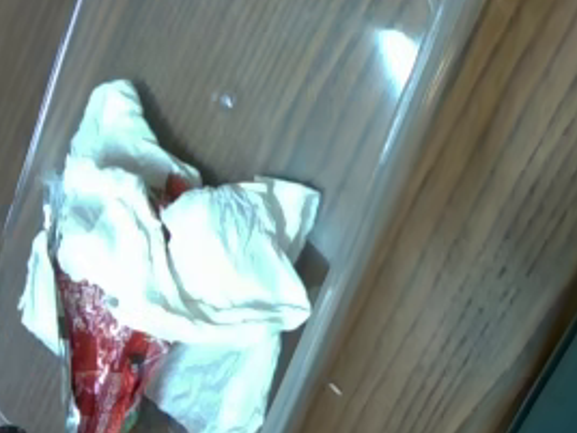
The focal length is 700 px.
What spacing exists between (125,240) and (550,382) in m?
0.168

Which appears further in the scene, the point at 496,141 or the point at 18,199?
the point at 18,199

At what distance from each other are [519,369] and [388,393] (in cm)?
5.4

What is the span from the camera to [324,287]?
280mm

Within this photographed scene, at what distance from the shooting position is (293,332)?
0.266 m

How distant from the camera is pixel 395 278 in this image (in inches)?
10.81

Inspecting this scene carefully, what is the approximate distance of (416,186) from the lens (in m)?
0.266

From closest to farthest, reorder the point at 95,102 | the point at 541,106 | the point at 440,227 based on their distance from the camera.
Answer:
the point at 541,106 → the point at 440,227 → the point at 95,102

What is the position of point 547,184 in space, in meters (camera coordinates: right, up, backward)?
(0.095, 0.012, -0.247)

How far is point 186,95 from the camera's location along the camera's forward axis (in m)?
0.298

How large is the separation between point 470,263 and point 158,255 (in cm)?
11.8

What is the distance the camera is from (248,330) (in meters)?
0.262

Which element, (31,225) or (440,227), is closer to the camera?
(440,227)

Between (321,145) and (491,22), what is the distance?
80 mm

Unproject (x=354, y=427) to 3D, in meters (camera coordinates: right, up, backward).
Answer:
(0.028, -0.088, -0.290)

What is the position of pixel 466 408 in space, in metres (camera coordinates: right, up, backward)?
(0.071, -0.076, -0.270)

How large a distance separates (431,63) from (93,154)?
15.7cm

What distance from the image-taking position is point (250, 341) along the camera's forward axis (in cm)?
26.3

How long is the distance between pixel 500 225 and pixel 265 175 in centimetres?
9.7

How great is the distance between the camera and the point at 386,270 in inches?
10.84

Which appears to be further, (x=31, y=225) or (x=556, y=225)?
(x=31, y=225)

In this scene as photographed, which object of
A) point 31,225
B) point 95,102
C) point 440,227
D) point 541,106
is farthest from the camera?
point 31,225

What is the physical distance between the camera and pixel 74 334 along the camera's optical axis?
290 mm
